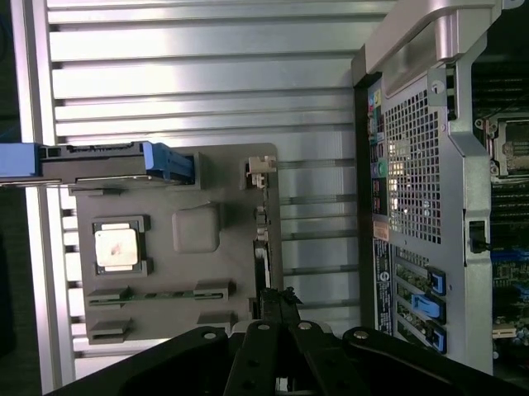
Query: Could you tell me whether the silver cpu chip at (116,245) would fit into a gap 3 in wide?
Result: Yes
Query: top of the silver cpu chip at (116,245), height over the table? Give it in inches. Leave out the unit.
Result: 1.0
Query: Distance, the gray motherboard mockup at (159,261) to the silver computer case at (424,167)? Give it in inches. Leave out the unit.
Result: 10.7
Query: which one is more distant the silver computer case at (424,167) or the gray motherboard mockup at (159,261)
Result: gray motherboard mockup
